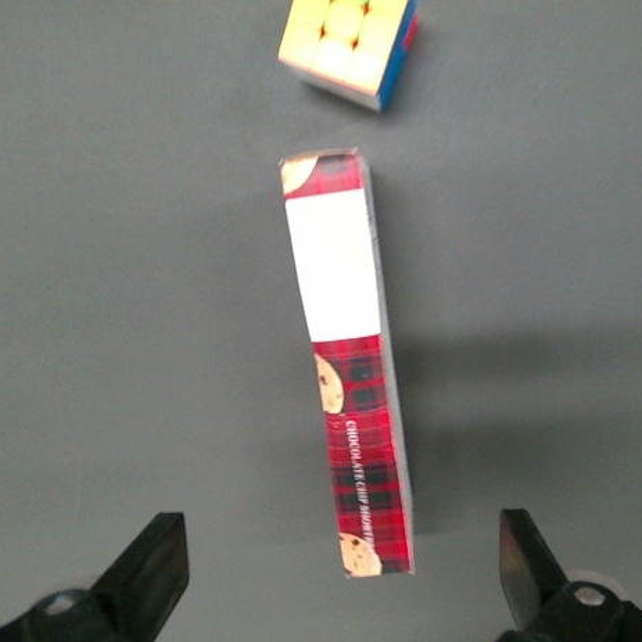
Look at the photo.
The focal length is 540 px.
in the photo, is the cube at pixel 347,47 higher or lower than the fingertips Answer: higher
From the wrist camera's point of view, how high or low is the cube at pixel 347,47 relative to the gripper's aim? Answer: up by 183 millimeters
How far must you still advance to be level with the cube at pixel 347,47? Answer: 149 millimeters
